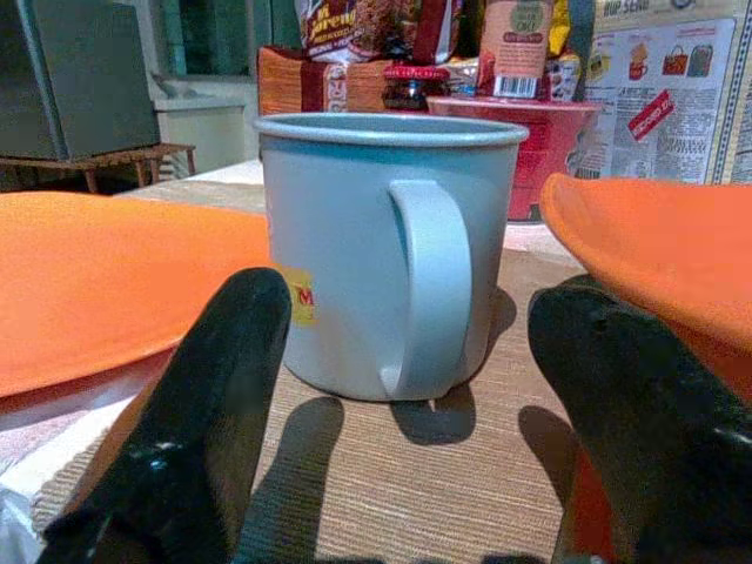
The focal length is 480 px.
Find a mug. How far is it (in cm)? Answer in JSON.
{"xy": [388, 252], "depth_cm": 11.8}
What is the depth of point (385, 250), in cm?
11.8
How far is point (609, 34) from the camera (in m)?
0.368
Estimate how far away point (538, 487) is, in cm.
11.4
